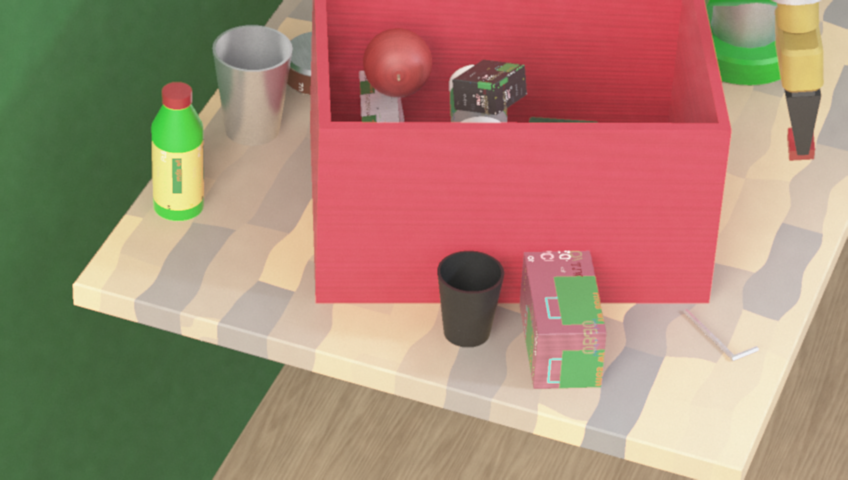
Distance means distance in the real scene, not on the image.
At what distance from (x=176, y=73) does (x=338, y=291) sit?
23.31 inches

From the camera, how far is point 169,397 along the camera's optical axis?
3.807m

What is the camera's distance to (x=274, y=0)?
3.804 metres

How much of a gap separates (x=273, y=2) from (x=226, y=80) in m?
0.631

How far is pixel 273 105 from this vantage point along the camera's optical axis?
321.0 cm

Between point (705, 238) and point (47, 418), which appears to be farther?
point (47, 418)

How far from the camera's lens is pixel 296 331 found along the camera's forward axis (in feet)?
9.864

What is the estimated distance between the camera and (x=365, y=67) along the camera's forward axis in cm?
311.3

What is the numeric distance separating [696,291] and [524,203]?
0.703ft

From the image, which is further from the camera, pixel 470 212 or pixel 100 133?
pixel 100 133

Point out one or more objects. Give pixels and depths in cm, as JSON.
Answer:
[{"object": "bottle", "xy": [177, 156], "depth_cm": 308.2}, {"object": "hex key", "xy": [718, 341], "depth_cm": 301.3}]

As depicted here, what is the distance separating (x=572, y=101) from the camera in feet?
10.686

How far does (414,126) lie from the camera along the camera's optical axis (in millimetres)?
2912

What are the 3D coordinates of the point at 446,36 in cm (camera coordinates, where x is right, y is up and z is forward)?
(2.4, 21.5, 319.5)

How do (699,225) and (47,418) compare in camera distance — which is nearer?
(699,225)

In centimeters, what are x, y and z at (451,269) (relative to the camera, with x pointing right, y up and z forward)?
(2.7, -2.9, 299.3)

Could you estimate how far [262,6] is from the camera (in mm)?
3766

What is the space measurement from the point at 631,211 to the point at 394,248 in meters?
0.238
